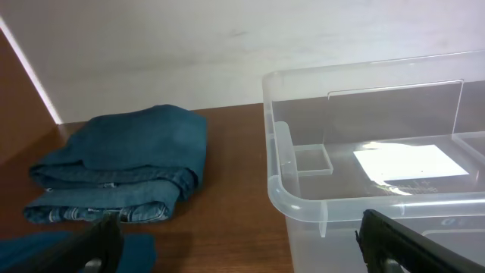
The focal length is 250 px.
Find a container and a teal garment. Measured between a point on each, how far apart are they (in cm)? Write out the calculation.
Container: at (374, 123), depth ≈ 39.8 cm
Teal garment: at (125, 169), depth ≈ 35.7 cm
Offset in the image plane ≈ 39.1 cm
Depth offset = 39.8 − 35.7 = 4.1 cm
Distance = √(offset in the image plane² + depth offset²) = √(39.1² + 4.1²) = 39.3 cm
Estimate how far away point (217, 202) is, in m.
0.34
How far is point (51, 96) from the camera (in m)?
0.64
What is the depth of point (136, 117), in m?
0.46
